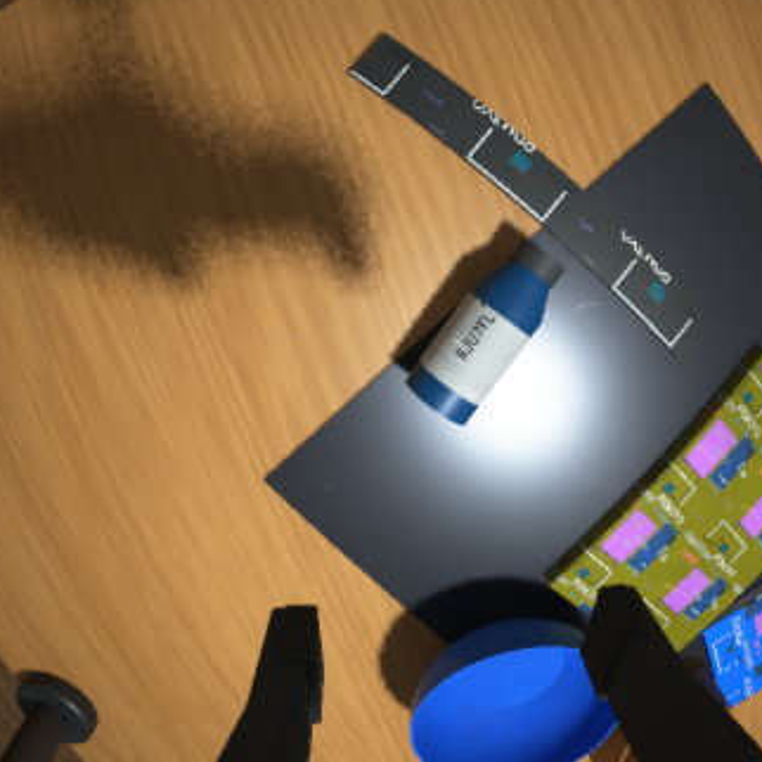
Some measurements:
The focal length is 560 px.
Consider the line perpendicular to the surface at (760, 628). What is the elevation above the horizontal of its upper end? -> approximately 90°
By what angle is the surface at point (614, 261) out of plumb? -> approximately 90°
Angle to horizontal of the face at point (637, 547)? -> approximately 0°
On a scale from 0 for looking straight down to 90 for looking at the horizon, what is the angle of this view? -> approximately 15°
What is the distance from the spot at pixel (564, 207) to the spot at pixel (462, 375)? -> approximately 12 centimetres
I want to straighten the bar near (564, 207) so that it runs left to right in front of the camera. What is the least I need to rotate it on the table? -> approximately 38°
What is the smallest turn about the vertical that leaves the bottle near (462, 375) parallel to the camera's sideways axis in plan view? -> approximately 55°
